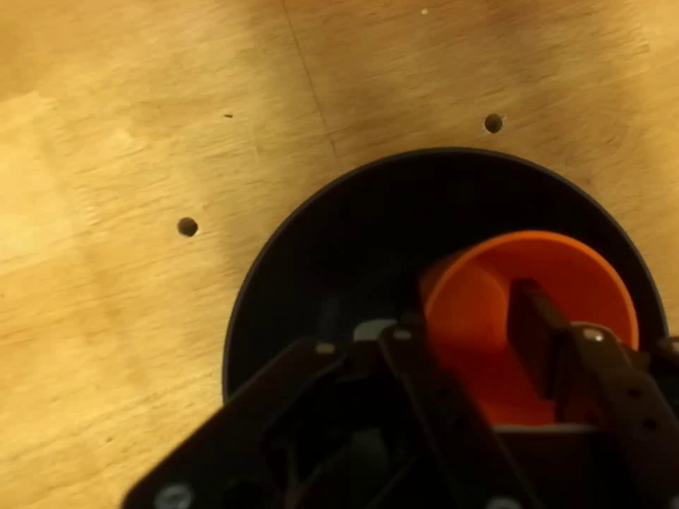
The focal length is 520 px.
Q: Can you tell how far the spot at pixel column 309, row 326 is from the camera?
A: 0.237 m
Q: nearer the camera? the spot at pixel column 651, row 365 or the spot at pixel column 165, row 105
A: The spot at pixel column 651, row 365
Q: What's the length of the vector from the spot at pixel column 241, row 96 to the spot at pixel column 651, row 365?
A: 0.215 m
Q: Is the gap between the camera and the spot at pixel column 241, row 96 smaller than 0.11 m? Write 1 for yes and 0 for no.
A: 0
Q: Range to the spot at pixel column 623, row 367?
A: 0.103 m
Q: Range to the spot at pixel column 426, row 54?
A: 0.259 m
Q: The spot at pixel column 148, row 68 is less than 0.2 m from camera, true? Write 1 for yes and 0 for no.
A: 0
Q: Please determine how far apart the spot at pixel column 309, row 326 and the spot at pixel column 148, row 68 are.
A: 0.148 m
